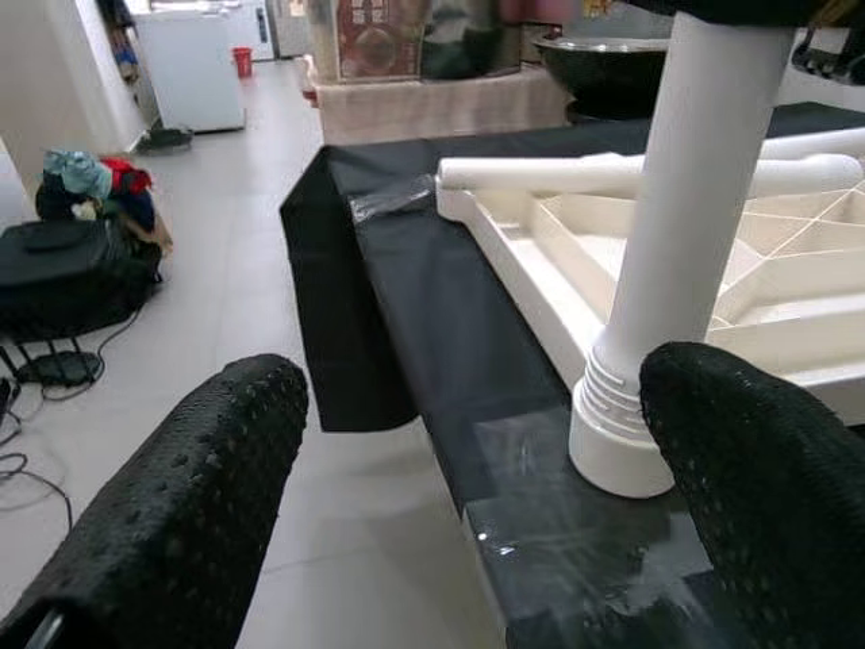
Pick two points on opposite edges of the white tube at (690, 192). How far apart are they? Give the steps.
Actual size ~ 17.6 cm
Edge pixels: (609, 491), (735, 27)
Size in pixels = sqrt((735 - 609)**2 + (491 - 27)**2) = 481 px
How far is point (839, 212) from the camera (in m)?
0.429
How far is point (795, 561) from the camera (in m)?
0.065
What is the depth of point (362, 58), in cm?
109.2
